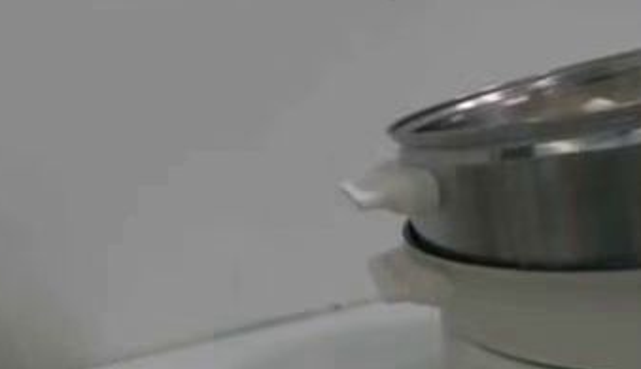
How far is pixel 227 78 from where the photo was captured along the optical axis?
0.70 meters

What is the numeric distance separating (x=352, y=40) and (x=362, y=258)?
24.5 cm

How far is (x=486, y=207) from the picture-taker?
0.33 metres

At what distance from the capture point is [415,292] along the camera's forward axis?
15.16 inches

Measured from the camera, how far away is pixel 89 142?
2.273ft

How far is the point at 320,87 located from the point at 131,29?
0.22 metres

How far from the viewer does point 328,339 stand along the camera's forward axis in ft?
2.18

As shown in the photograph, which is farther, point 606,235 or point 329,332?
point 329,332

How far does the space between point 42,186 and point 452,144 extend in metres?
0.53

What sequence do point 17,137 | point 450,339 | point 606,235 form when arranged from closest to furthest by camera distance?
point 606,235 < point 450,339 < point 17,137

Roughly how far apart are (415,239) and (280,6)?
0.38m

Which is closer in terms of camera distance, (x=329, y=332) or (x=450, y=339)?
(x=450, y=339)

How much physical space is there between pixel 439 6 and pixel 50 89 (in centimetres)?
43.7

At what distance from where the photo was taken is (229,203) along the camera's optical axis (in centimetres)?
71.9

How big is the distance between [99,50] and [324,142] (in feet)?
0.90

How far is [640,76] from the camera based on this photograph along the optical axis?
0.52 meters

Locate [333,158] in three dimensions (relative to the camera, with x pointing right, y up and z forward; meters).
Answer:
(0.012, 0.029, 0.722)

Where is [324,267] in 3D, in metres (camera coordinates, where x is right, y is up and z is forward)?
(0.002, -0.099, 0.742)

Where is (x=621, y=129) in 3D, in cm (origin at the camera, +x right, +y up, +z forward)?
(12.3, 2.2, 28.4)

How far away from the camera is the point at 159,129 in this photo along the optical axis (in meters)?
0.70

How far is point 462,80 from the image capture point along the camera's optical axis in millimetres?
721

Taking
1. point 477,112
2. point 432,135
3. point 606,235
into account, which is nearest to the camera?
point 606,235
